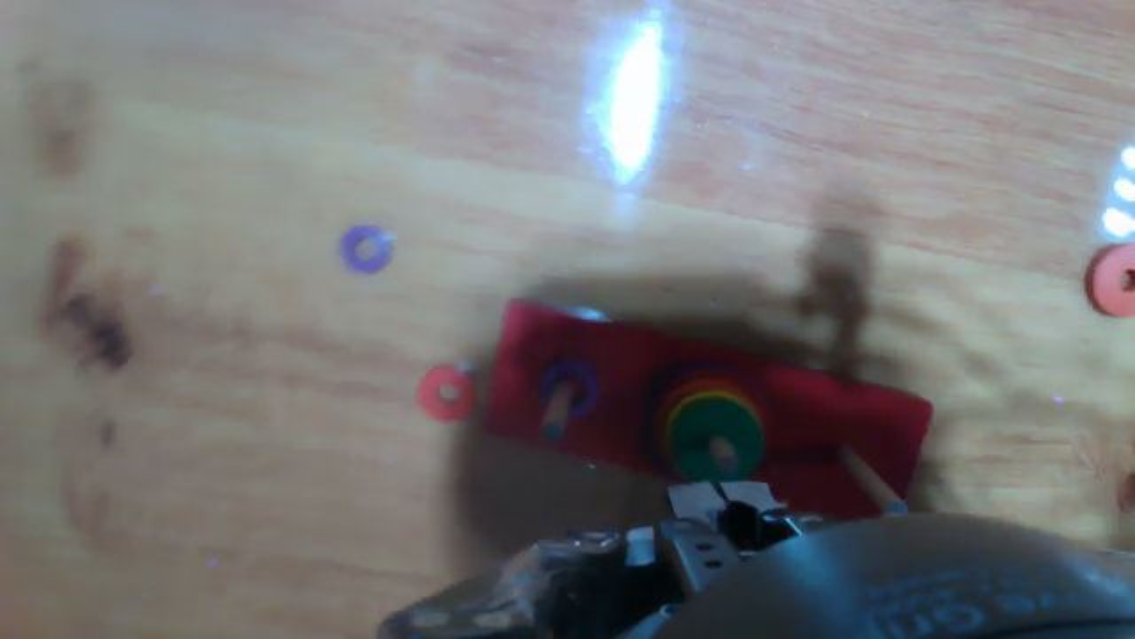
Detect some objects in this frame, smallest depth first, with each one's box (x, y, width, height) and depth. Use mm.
green ring: [667, 398, 97, 83]; 341 mm
red peg board: [486, 300, 447, 218]; 372 mm
purple ring: [539, 360, 60, 59]; 382 mm
purple ring: [339, 225, 53, 48]; 383 mm
red ring: [417, 366, 58, 56]; 389 mm

